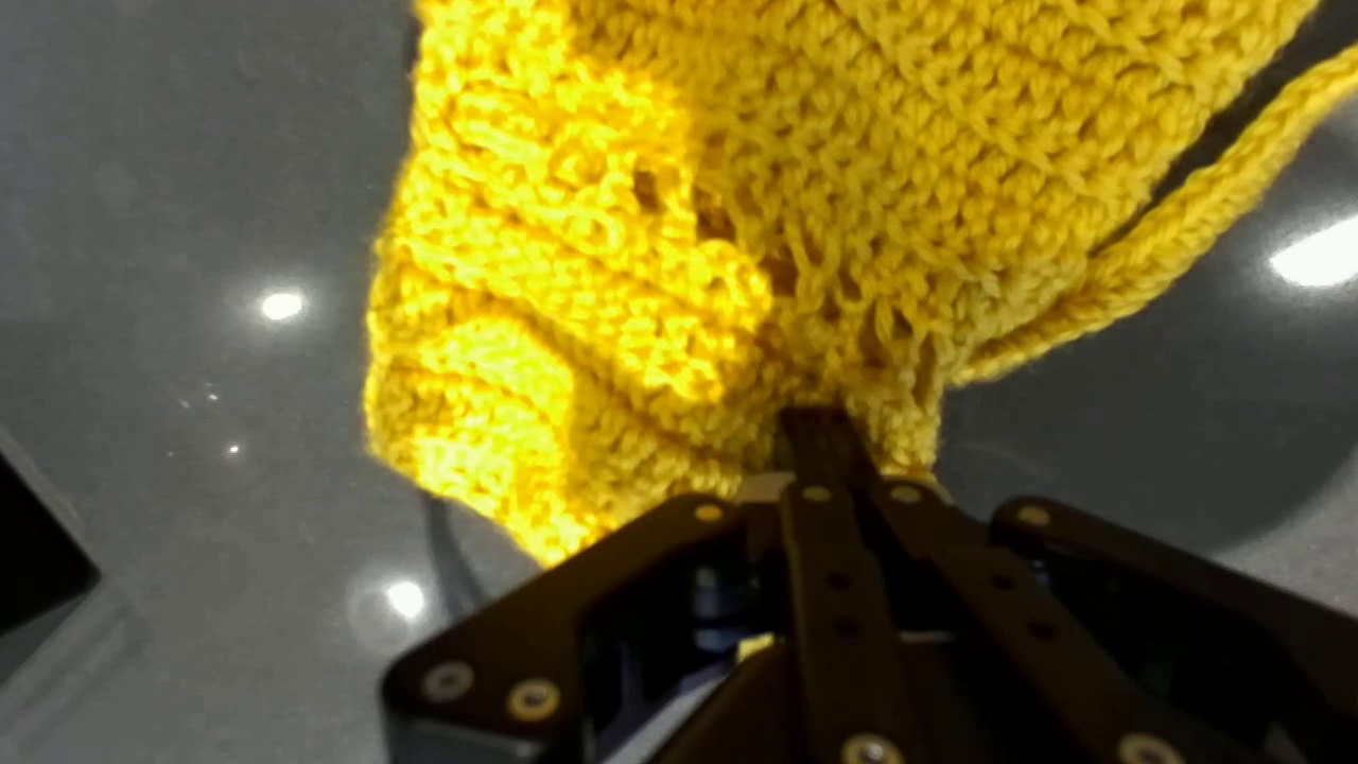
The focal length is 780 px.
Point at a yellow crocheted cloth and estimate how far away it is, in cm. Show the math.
Pixel: (756, 205)
Edge pixels: (376, 281), (1169, 281)
Size in pixels = 1169 - 376 = 793 px
Physical size ≈ 16.9 cm
Distance = focal length × physical size / size in pixels = 780 × 16.9 / 793 = 16.6 cm
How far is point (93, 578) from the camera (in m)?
0.264
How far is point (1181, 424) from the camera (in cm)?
17.5
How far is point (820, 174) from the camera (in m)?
0.151
